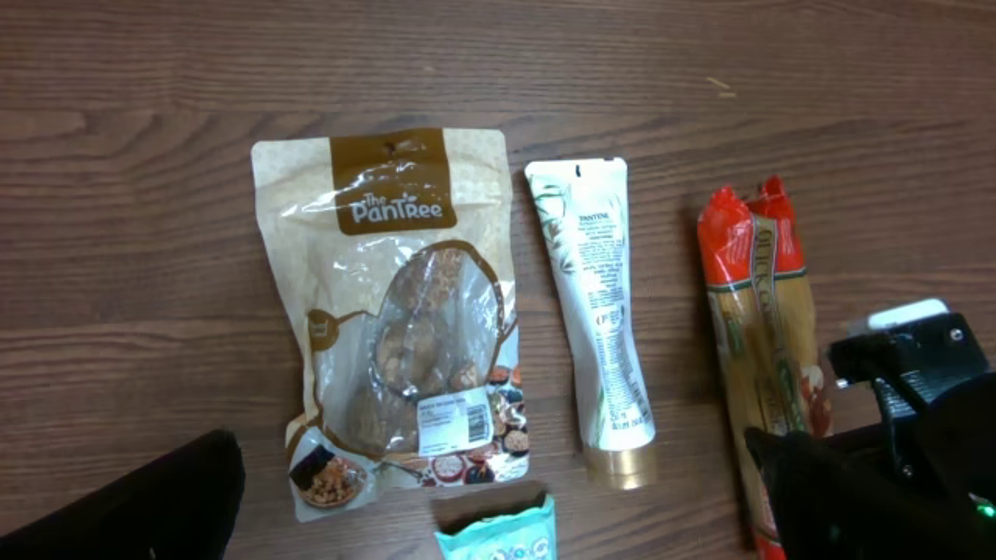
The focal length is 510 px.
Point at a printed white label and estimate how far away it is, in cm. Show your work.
Pixel: (455, 414)
Endpoints: (419, 429), (489, 415)
Apparent size = sqrt((489 - 419)^2 + (429 - 415)^2) = 71 px
Real size ≈ 4.5 cm
Distance = focal length * real size / apparent size = 510 * 4.5 / 71 = 32.3 cm
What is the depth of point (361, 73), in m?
0.318
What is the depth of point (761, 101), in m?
0.376
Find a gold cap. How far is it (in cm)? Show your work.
Pixel: (620, 469)
Endpoints: (587, 467), (656, 466)
Apparent size = sqrt((656 - 587)^2 + (467 - 466)^2) = 69 px
Real size ≈ 4.3 cm
Distance = focal length * real size / apparent size = 510 * 4.3 / 69 = 31.8 cm
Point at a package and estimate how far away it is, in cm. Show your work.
Pixel: (385, 207)
Endpoints: (378, 135), (408, 485)
Apparent size = sqrt((408 - 378)^2 + (485 - 135)^2) = 351 px
Real size ≈ 21.6 cm
Distance = focal length * real size / apparent size = 510 * 21.6 / 351 = 31.4 cm
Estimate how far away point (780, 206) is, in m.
0.332
